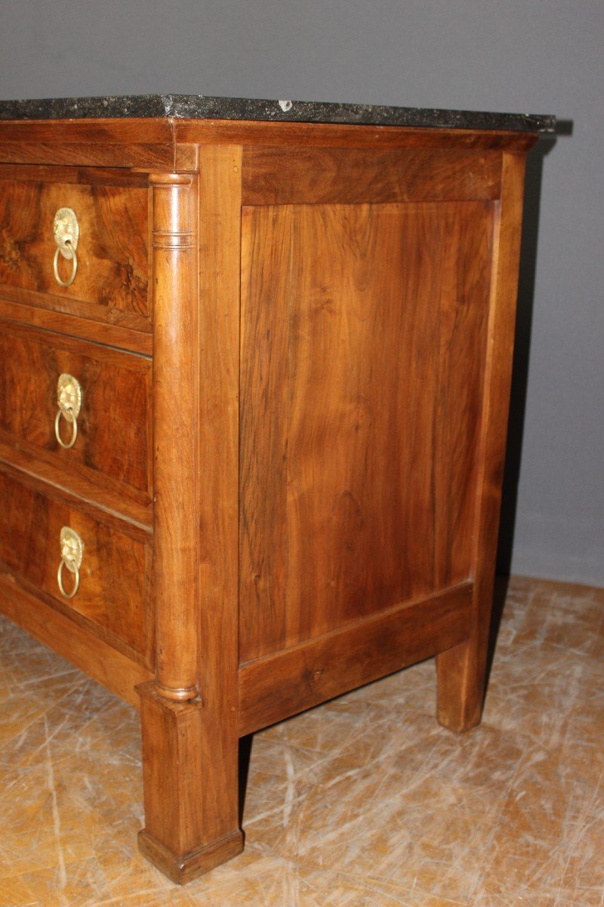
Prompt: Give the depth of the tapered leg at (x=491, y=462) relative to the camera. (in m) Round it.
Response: 2.4 m.

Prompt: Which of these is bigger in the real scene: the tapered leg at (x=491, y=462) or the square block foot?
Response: The tapered leg.

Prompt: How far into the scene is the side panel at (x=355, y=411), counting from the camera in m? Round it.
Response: 2.2 m.

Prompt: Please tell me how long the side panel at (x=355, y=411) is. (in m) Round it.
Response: 0.6 m.

